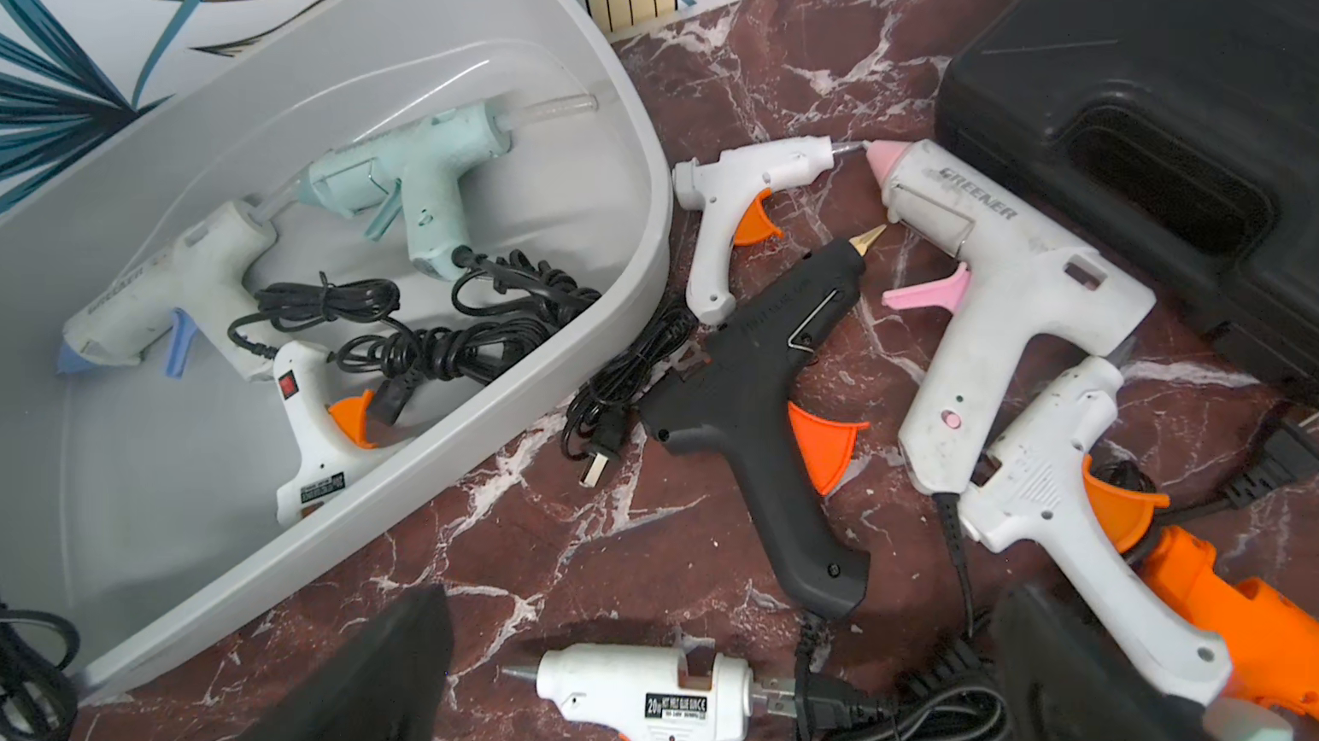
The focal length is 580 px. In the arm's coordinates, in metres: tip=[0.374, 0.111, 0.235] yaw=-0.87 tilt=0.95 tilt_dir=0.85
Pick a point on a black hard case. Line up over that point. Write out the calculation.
Black hard case: at (1242, 138)
Going straight down, the gripper lands at: (806, 608)
Gap right in the picture ≈ 0.214 m
Gap up in the picture ≈ 0.181 m
Picture right, in the arm's axes = (cos(yaw), sin(yaw)) = (cos(-0.87), sin(-0.87)) = (0.645, -0.764)
Picture up, in the arm's axes = (-sin(yaw), cos(yaw)) = (0.764, 0.645)
Move = gap right * picture right + gap up * picture up = 0.214 * (0.645, -0.764) + 0.181 * (0.764, 0.645) = (0.276, -0.047) m
Target = tip + move = (0.374, 0.111) + (0.276, -0.047) = (0.650, 0.064) m
Length of the move = sqrt(0.276^2 + (-0.047)^2) = 0.280 m
Lined up before the move (within 0.02 m)? 0.280 >= 0.02, so no
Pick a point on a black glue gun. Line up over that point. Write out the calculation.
Black glue gun: at (755, 405)
Going straight down, the gripper lands at: (806, 608)
Gap right in the picture ≈ -0.019 m
Gap up in the picture ≈ 0.087 m
Picture right, in the arm's axes = (cos(yaw), sin(yaw)) = (cos(-0.87), sin(-0.87)) = (0.645, -0.764)
Picture up, in the arm's axes = (-sin(yaw), cos(yaw)) = (0.764, 0.645)
Move = gap right * picture right + gap up * picture up = -0.019 * (0.645, -0.764) + 0.087 * (0.764, 0.645) = (0.054, 0.071) m
Target = tip + move = (0.374, 0.111) + (0.054, 0.071) = (0.428, 0.182) m
Length of the move = sqrt(0.054^2 + 0.071^2) = 0.089 m
Lined up before the move (within 0.02 m)? 0.089 >= 0.02, so no
